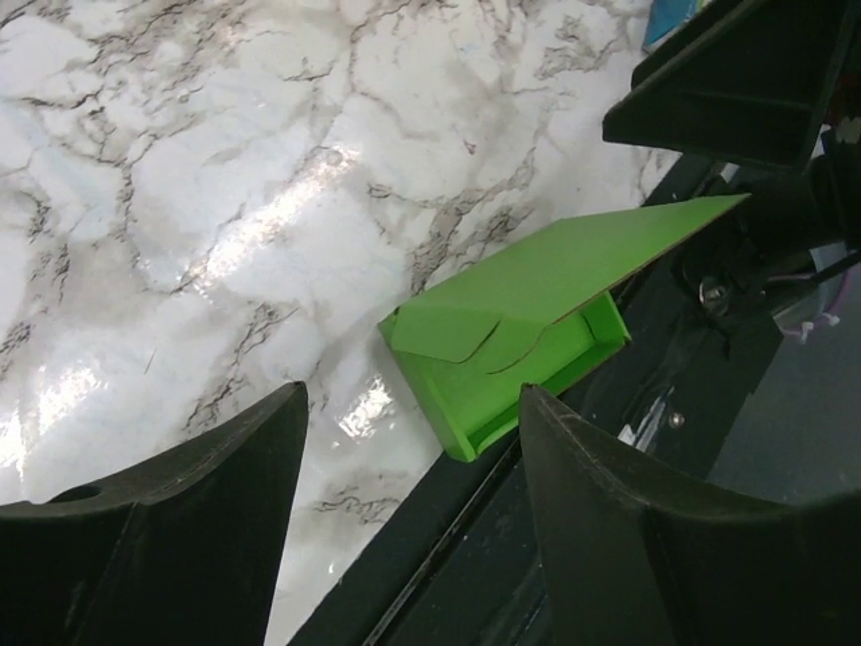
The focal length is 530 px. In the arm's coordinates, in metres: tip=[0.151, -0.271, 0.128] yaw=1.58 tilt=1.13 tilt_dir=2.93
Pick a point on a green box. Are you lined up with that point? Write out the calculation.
Green box: at (530, 315)
Going straight down, the gripper lands at: (316, 413)
Error right in the picture ≈ 0.039 m
Error up in the picture ≈ 0.027 m
Picture right, in the arm's axes = (cos(yaw), sin(yaw)) = (cos(1.58), sin(1.58)) = (-0.009, 1.000)
Picture up, in the arm's axes = (-sin(yaw), cos(yaw)) = (-1.000, -0.009)
Move = error right * picture right + error up * picture up = 0.039 * (-0.009, 1.000) + 0.027 * (-1.000, -0.009) = (-0.027, 0.039) m
New position = tip + move = (0.151, -0.271) + (-0.027, 0.039) = (0.124, -0.232) m
Length of the move = sqrt((-0.027)^2 + 0.039^2) = 0.047 m
Lined up (within 0.02 m)? 0.047 >= 0.02, so no
